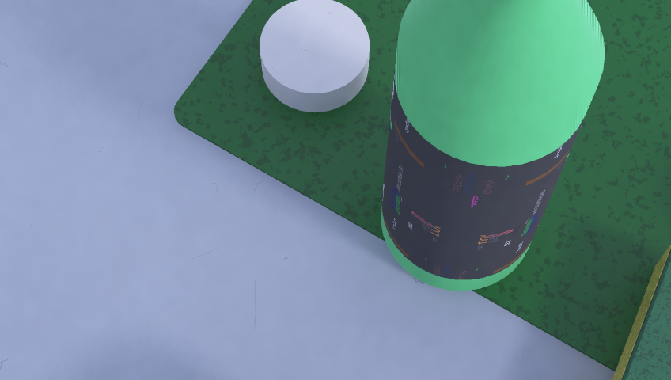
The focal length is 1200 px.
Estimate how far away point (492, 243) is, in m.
0.48
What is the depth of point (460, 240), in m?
0.48
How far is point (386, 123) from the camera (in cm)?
56.5
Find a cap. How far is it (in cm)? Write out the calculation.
Position in the image: (314, 55)
Edge pixels: (260, 56), (369, 56)
Apparent size = 369 - 260 = 109 px
Real size ≈ 5.0 cm
Distance = focal length * real size / apparent size = 1200 * 5.0 / 109 = 55.0 cm
